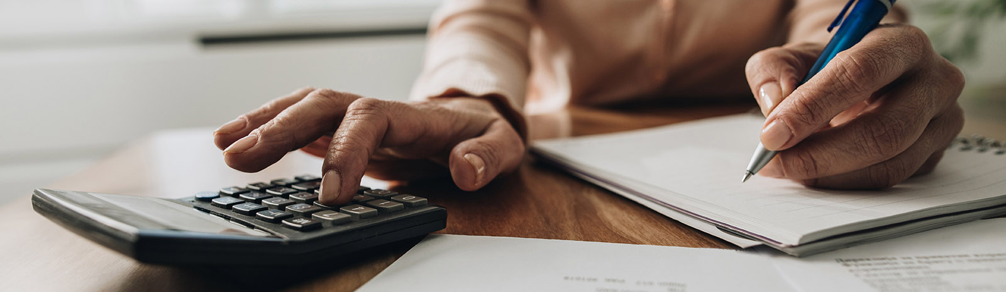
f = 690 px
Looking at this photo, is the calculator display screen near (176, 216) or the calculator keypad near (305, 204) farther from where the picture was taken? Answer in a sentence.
Of the calculator display screen near (176, 216) and the calculator keypad near (305, 204), the more distant from the viewpoint is the calculator keypad.

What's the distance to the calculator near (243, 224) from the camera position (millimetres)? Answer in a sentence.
The camera is separated from the calculator near (243, 224) by 262 millimetres.

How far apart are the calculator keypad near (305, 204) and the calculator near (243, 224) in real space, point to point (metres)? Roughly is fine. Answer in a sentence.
The real-world distance between the calculator keypad near (305, 204) and the calculator near (243, 224) is approximately 0.03 metres.

